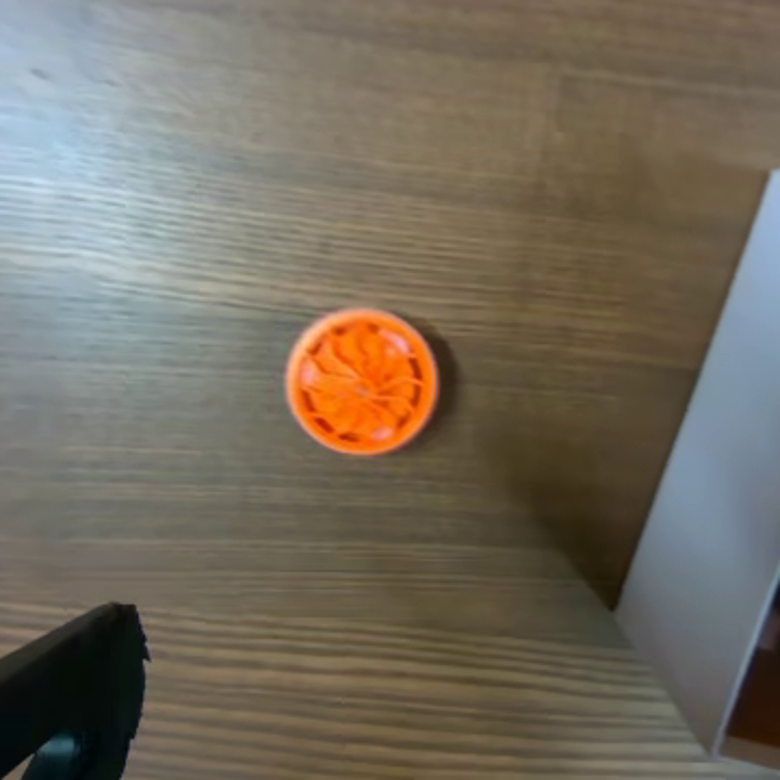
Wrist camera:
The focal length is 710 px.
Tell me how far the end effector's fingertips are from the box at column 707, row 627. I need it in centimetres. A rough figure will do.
About 15 centimetres from the box at column 707, row 627.

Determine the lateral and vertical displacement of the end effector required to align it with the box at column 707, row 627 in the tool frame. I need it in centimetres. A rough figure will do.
Shift 7 centimetres right and 9 centimetres down.

